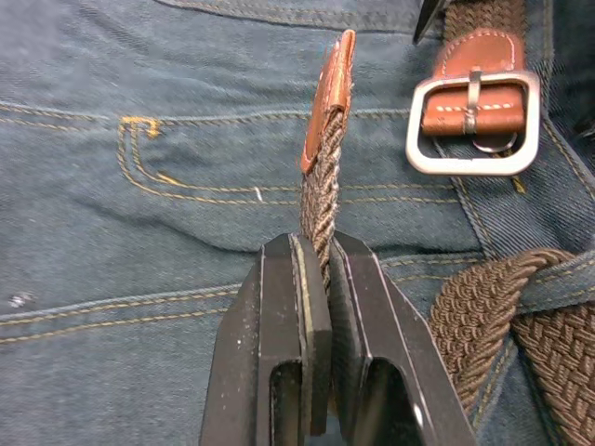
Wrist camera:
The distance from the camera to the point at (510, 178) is 12.7 cm.
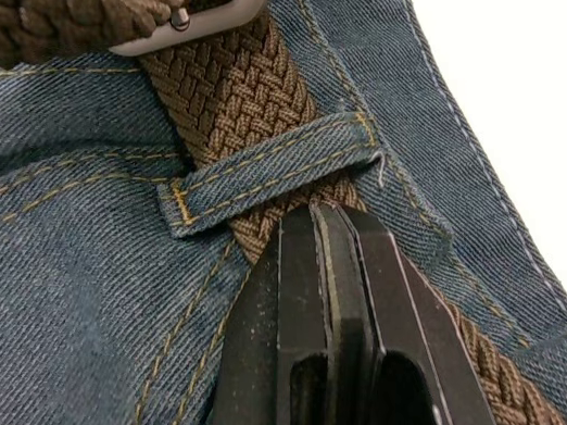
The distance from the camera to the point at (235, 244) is 9.4 cm.
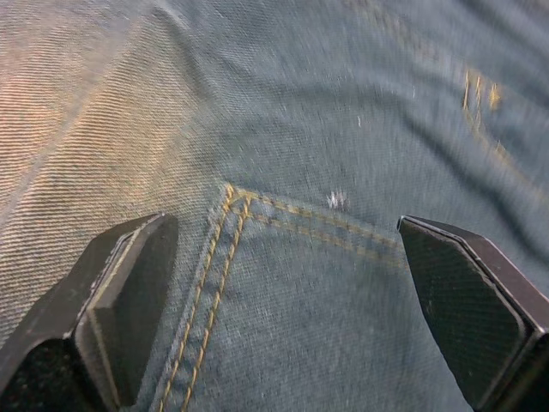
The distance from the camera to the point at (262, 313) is 9.5 cm.
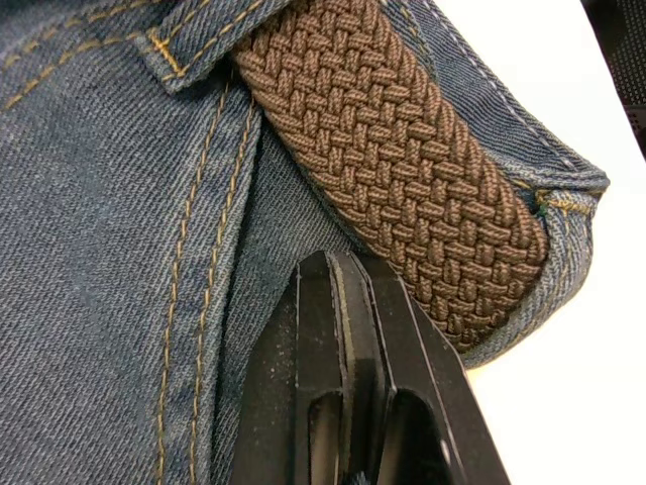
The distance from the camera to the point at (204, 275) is 8.2 cm.
